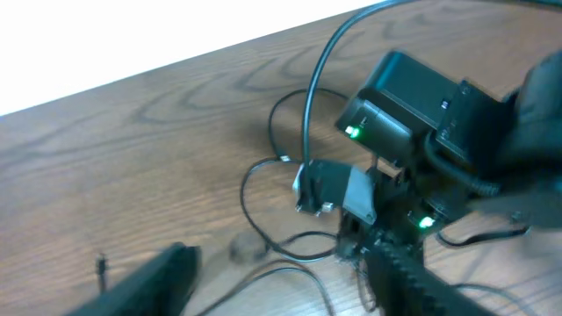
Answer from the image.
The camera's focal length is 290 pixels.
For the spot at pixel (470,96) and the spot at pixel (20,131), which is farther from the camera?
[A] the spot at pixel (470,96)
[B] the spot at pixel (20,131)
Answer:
[B]
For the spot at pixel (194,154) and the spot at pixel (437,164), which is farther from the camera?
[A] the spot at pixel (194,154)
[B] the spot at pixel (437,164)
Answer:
[A]
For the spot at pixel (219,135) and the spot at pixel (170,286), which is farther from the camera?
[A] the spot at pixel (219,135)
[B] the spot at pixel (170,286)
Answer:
[A]
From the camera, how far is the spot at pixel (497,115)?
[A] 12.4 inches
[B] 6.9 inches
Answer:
[B]
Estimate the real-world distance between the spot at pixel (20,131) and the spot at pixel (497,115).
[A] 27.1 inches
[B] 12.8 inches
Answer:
[A]
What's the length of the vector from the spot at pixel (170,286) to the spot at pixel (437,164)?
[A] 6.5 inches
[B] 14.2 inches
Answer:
[A]
